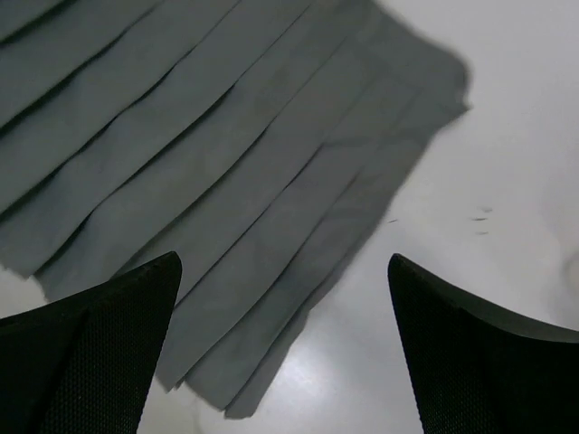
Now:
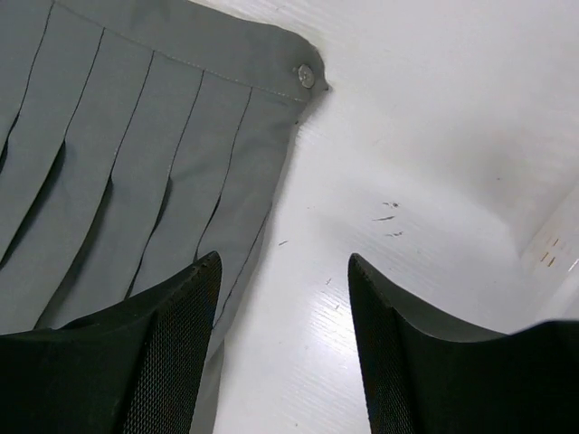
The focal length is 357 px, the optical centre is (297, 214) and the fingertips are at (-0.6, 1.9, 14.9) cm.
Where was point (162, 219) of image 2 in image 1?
[300, 175]
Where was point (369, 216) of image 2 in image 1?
[466, 215]
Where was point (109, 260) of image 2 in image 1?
[235, 201]
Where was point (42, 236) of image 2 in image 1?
[181, 161]
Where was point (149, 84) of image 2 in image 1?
[332, 62]
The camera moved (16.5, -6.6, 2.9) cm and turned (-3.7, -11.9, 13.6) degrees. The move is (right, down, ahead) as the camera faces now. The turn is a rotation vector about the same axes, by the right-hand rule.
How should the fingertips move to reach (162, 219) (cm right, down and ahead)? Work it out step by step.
Match in image 1: (300, 175)
Lens distortion: small
With the camera's turn undone = (300, 175) rotated by (3.7, 11.9, -13.6) degrees = (363, 142)
Shift in x = 363 − 162 = 201 px
Pixels from centre = 363 − 297 = 66 px
Depth = (focal length × move right − pixels from centre × move ahead) ÷ shift = (357 × 16.5 − 66 × 2.9) ÷ 201 = (5890.5 − 191.4) ÷ 201 = 5699.1 ÷ 201 = 28.4 cm
Right of the camera = (x − centre x) × depth ÷ focal length = (162 − 297) × 28.4 ÷ 357 = -10.7 cm
Down from the camera = (y − centre y) × depth ÷ focal length = (219 − 214) × 28.4 ÷ 357 = 0.4 cm
Offset = (right, down, depth) − fingertips = (-10.7, 0.4, 28.4) − (-0.6, 1.9, 14.9) = (-10.1, -1.5, 13.5) cm
Between the fingers? no
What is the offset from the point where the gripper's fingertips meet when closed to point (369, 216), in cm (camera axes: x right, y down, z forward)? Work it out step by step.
Match in image 1: (466, 215)
Lens distortion: small
With the camera's turn undone = (466, 215) rotated by (3.7, 11.9, -13.6) degrees = (561, 136)
Shift in x = 561 − 369 = 192 px
Pixels from centre = 561 − 297 = 264 px
Depth = (focal length × move right − pixels from centre × move ahead) ÷ shift = (357 × 16.5 − 264 × 2.9) ÷ 192 = (5890.5 − 765.6) ÷ 192 = 5124.9 ÷ 192 = 26.7 cm
Right of the camera = (x − centre x) × depth ÷ focal length = (369 − 297) × 26.7 ÷ 357 = 5.4 cm
Down from the camera = (y − centre y) × depth ÷ focal length = (216 − 214) × 26.7 ÷ 357 = 0.1 cm
Offset = (right, down, depth) − fingertips = (5.4, 0.1, 26.7) − (-0.6, 1.9, 14.9) = (6.0, -1.8, 11.8) cm
Between the fingers? no
